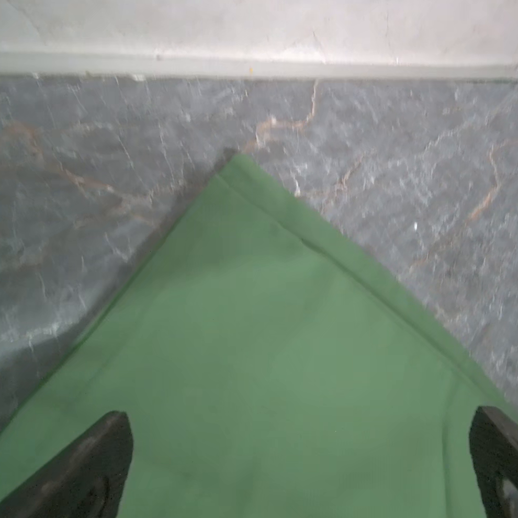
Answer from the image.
If we only count the gripper's forward direction, how far is the cloth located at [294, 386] from the fingertips, in centimeters?
10.6 cm
How far left/right must the TCP travel to sit in line with the cloth, in centimeters?
Left by 0.5 cm
